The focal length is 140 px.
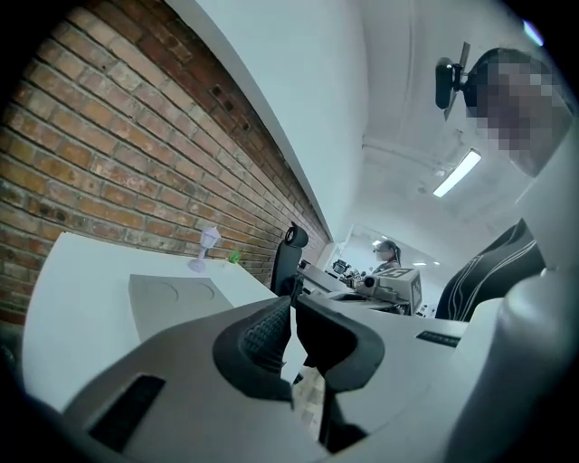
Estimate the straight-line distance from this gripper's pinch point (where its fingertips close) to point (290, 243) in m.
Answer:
0.78

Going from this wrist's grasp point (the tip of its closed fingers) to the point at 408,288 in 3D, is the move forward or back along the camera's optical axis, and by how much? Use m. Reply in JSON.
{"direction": "forward", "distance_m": 0.042}

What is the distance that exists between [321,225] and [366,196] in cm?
191.5

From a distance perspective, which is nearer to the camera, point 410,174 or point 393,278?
point 393,278

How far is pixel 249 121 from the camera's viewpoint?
1.590 feet

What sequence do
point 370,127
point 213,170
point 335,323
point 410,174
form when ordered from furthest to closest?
point 410,174, point 370,127, point 213,170, point 335,323

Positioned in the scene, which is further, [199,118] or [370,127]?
[370,127]

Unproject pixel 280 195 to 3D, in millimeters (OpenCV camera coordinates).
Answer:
(-63, -242, 916)

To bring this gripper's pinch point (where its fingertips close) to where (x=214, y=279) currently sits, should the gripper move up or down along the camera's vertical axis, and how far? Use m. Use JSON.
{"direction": "down", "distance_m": 0.144}

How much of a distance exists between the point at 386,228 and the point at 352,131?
2.54 meters

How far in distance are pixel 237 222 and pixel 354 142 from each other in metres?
1.56

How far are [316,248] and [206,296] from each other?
7.354 ft

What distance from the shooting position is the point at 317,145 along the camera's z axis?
0.75 metres

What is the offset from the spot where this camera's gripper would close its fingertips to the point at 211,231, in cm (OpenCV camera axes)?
(-30.6, -5.3, 36.4)

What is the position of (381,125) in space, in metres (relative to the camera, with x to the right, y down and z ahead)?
(1.335, -1.554, 1.477)

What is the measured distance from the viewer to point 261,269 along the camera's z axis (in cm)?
111.4

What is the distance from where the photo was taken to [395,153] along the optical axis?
4.824 feet

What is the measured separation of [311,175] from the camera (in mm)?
862

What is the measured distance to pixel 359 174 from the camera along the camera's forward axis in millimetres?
2444

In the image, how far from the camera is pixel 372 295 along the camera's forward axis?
0.19 m

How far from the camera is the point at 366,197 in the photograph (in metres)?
3.11

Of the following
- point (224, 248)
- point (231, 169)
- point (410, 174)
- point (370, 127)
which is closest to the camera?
point (231, 169)

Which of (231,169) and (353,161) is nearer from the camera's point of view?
(231,169)

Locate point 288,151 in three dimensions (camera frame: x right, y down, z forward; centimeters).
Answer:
(-1.0, -40.5, 63.7)

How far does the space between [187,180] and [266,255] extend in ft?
2.64

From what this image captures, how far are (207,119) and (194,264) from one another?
0.54 m

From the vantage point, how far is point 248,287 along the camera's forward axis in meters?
0.59
